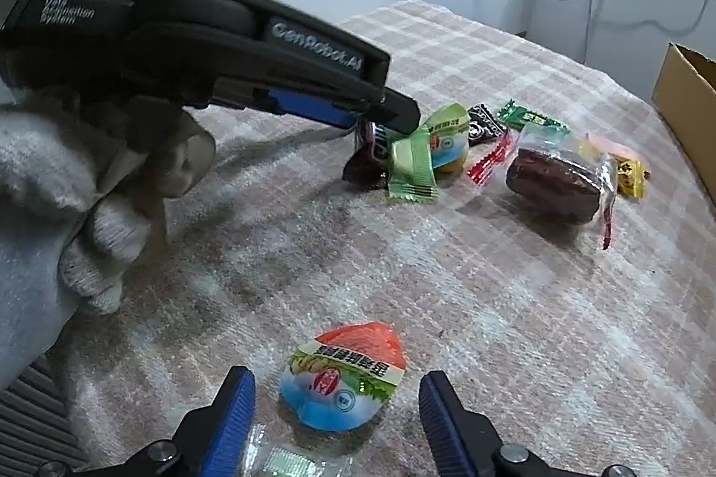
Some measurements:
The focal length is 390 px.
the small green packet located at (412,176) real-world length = 0.032 meters.
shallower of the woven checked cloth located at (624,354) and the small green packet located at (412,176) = The woven checked cloth.
